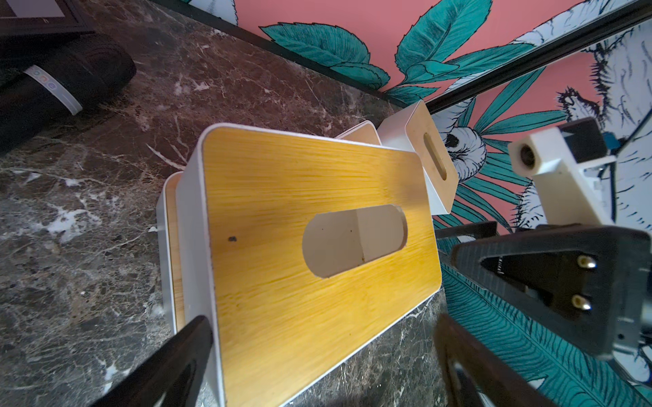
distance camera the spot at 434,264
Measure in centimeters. 21.7
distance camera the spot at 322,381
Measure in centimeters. 34.2
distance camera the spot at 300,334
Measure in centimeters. 11.9
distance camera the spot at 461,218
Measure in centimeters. 66.1
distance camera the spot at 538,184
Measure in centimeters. 18.2
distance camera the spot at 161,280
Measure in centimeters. 22.8
